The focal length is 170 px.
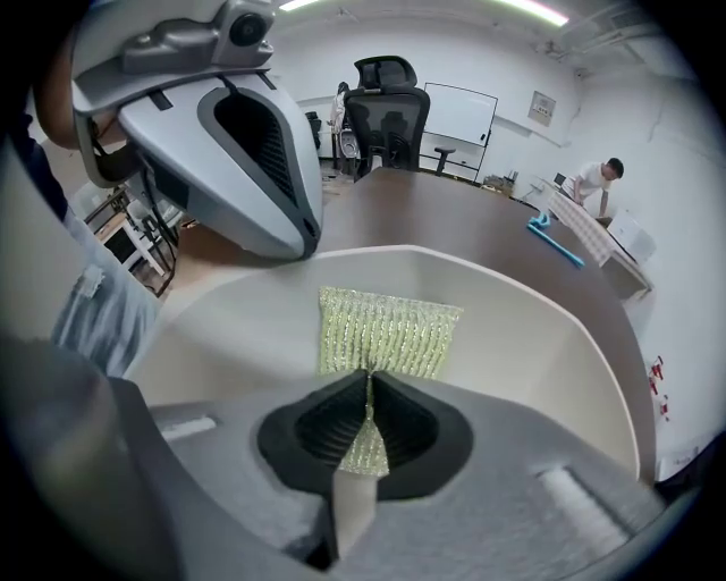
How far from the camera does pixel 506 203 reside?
442mm

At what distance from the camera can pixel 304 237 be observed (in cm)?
8.0

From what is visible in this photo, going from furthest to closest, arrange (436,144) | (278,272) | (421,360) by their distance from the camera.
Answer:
(436,144) → (421,360) → (278,272)

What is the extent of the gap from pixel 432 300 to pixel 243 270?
0.124 m

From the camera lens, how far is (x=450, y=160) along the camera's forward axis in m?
2.788

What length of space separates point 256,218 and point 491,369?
0.170 metres

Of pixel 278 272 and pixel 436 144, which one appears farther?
pixel 436 144

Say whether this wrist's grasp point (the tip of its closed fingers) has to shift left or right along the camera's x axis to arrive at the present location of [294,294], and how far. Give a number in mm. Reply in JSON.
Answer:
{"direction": "left", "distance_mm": 37}

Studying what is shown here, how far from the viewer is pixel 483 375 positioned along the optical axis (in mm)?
117

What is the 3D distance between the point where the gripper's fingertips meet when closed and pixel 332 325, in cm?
3.4

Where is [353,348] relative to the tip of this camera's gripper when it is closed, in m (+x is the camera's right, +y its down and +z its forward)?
(-0.002, -0.008, 0.013)

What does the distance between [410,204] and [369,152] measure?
2.825 ft

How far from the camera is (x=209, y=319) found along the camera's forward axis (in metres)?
0.084

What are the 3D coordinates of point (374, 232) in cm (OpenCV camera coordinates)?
(1.5, -9.2, 28.6)

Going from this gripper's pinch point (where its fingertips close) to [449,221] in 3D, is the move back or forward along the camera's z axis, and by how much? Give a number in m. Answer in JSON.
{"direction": "forward", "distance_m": 0.216}

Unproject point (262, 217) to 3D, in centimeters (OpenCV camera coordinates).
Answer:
(-4.2, -2.8, 6.2)

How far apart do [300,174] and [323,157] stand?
4.319 meters

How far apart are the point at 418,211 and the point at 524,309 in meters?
0.310

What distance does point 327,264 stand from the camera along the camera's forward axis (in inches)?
3.87

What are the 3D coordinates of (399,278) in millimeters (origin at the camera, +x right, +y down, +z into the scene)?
(22, -5, 109)

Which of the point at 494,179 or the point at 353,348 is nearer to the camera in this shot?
the point at 353,348

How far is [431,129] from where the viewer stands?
241.9 cm

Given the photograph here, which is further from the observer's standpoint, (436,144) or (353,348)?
(436,144)

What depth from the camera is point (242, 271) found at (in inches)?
3.53

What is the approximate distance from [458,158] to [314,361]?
4083mm

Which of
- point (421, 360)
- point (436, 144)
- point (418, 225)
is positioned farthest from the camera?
point (436, 144)

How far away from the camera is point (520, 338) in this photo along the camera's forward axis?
9.2cm
